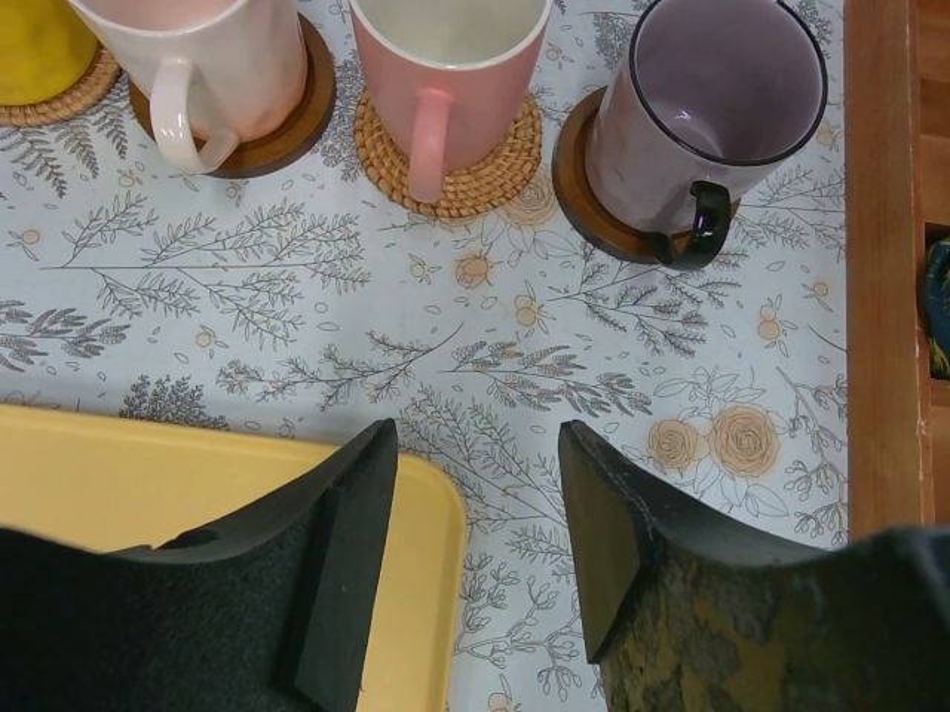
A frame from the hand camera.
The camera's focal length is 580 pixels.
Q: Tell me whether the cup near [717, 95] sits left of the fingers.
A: Nope.
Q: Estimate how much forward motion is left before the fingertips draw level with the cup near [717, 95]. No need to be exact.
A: 21 centimetres.
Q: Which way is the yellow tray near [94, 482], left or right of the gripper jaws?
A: Left.
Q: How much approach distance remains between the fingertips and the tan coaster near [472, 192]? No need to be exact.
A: 20 centimetres.
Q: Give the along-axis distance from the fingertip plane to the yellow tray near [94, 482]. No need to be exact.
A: 5 centimetres.
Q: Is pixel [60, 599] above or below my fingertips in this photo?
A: Below.
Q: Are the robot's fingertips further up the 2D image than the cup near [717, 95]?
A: Nope.
